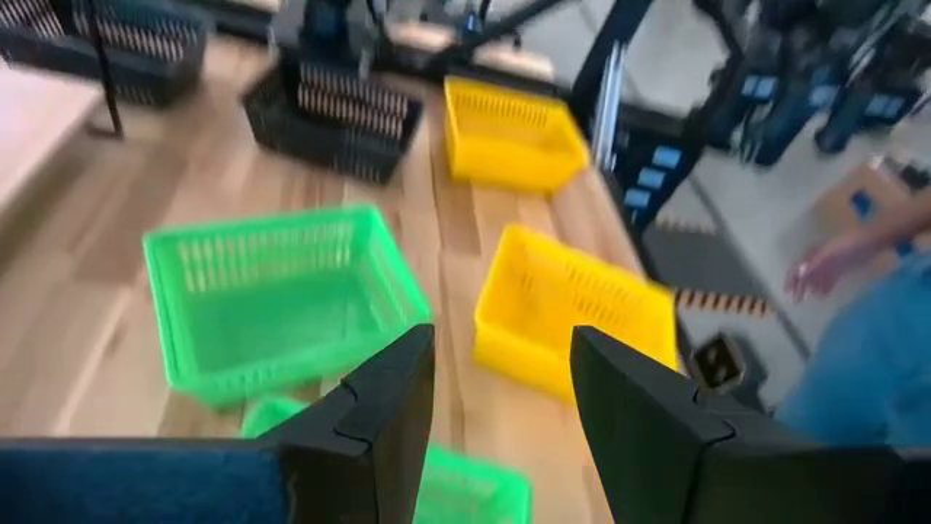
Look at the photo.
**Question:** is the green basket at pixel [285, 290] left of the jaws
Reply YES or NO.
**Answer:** YES

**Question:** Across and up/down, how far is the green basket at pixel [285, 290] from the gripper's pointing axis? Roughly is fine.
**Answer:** 15 centimeters to the left, 8 centimeters down

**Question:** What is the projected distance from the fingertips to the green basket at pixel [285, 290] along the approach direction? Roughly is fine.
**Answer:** 23 centimeters

